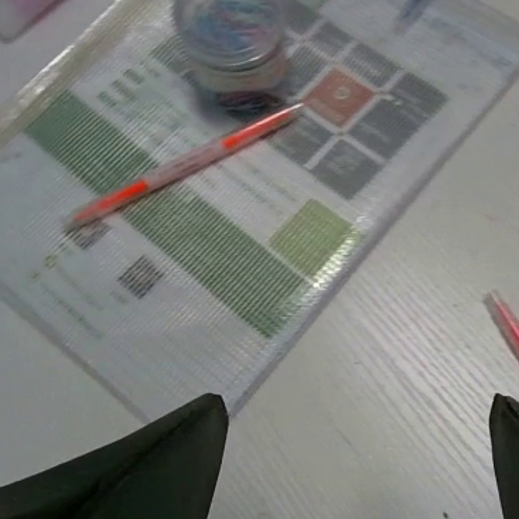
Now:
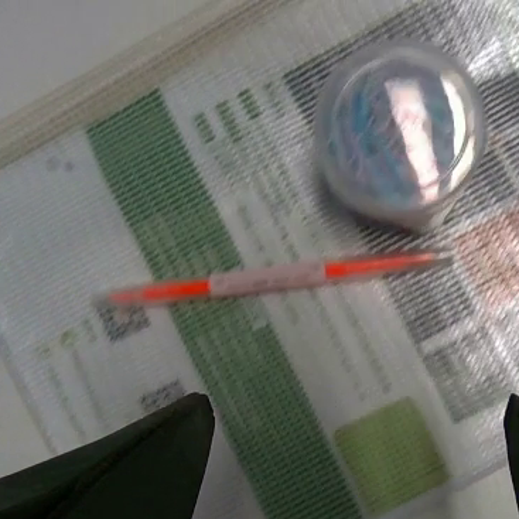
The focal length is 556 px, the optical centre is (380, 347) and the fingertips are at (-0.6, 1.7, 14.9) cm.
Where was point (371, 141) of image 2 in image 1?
[217, 31]
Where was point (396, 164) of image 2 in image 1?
[238, 36]
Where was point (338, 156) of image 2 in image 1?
[200, 47]
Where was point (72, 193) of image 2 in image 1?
[25, 169]
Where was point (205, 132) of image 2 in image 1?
[109, 101]
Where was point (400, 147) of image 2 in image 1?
[237, 26]
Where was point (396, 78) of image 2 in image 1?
out of view
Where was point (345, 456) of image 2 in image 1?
[282, 252]
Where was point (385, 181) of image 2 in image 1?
[234, 46]
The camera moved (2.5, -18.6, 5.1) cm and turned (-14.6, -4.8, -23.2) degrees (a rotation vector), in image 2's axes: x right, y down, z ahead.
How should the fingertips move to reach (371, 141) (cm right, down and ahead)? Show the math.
Same point in image 1: (217, 31)
Lens distortion: small
Corrected for the turn = (217, 31) rotated by (14.6, 4.8, 23.2) degrees = (432, -226)
Shift in y = -226 - 141 = -367 px
Pixels from centre = -226 - 347 = -573 px
Depth = (focal length × move down - pixels from centre × move ahead) / shift = (556 × (-18.6) - (-573) × 5.1) / (-367) = (-10341.6 - (-2922.3)) / (-367) = -7419.3 / (-367) = 20.2 cm
Right of the camera = (x - centre x) × depth / focal length = (371 - 380) × 20.2 / 556 = -0.3 cm
Down from the camera = (y - centre y) × depth / focal length = (141 - 347) × 20.2 / 556 = -7.5 cm
Offset = (right, down, depth) - fingertips = (-0.3, -7.5, 20.2) - (-0.6, 1.7, 14.9) = (0.3, -9.2, 5.3) cm
Is that point where the fingertips would close? no
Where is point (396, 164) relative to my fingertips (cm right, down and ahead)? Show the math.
Same point in image 1: (238, 36)
Lens distortion: small
Corrected for the turn = (238, 36) rotated by (14.6, 4.8, 23.2) degrees = (453, -210)
Shift in y = -210 - 164 = -374 px
Pixels from centre = -210 - 347 = -557 px
Depth = (focal length × move down - pixels from centre × move ahead) / shift = (556 × (-18.6) - (-557) × 5.1) / (-374) = (-10341.6 - (-2840.7)) / (-374) = -7500.9 / (-374) = 20.1 cm
Right of the camera = (x - centre x) × depth / focal length = (396 - 380) × 20.1 / 556 = 0.6 cm
Down from the camera = (y - centre y) × depth / focal length = (164 - 347) × 20.1 / 556 = -6.6 cm
Offset = (right, down, depth) - fingertips = (0.6, -6.6, 20.1) - (-0.6, 1.7, 14.9) = (1.2, -8.3, 5.2) cm
Is that point where the fingertips would close? no
